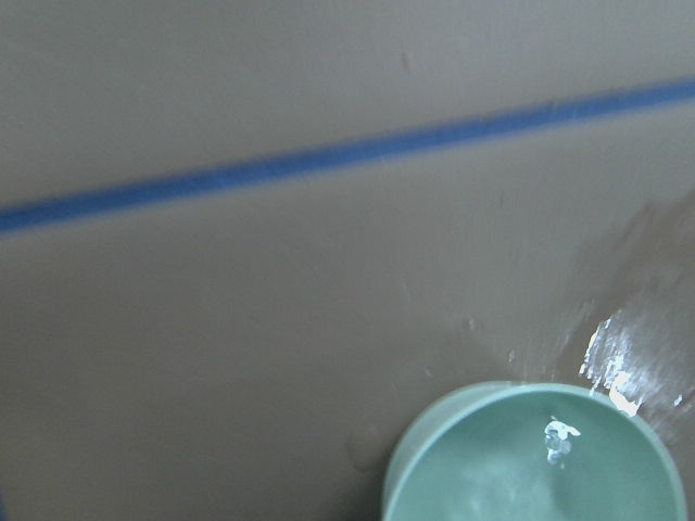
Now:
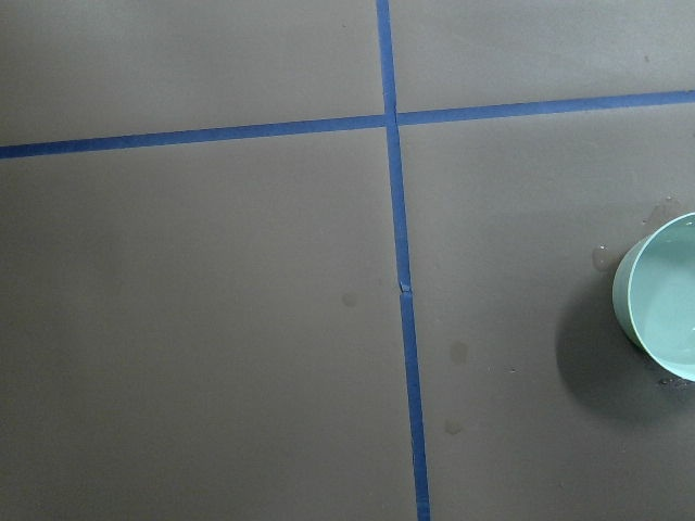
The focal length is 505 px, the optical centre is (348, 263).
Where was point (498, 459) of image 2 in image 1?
out of view
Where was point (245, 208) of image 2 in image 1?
out of view
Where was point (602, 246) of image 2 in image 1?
[361, 427]
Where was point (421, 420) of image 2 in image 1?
out of view
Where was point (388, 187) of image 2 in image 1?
out of view
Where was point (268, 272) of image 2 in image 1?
out of view
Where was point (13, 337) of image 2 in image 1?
out of view
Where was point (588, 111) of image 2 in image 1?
[307, 178]
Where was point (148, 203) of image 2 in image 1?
out of view
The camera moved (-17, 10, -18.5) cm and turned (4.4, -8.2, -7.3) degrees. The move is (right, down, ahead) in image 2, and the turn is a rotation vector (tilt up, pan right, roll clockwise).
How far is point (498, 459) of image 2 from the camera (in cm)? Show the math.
In image 1: out of view, so can't triangulate
Depth: about 38.5 cm
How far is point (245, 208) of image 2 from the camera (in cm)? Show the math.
In image 1: out of view, so can't triangulate
Depth: about 39.4 cm
